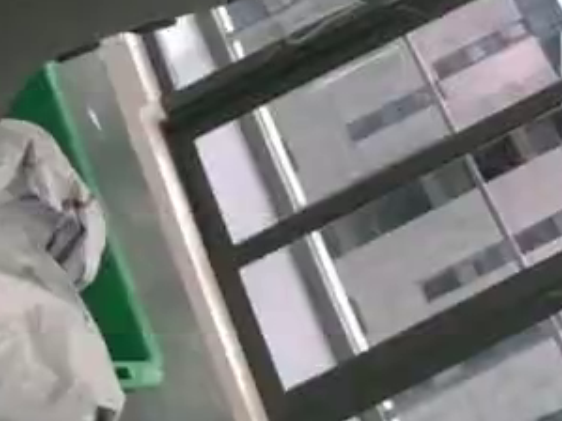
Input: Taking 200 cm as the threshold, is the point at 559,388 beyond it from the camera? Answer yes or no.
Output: Yes.
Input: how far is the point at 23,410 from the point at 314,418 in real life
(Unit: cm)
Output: Close to 250.4 cm.
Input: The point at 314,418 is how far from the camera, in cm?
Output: It's 277.9 cm away.
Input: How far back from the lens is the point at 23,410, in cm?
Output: 36.0 cm from the camera.
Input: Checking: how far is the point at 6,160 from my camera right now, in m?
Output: The point at 6,160 sits about 0.397 m away.
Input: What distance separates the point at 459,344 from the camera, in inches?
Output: I'd estimate 105.1 in.
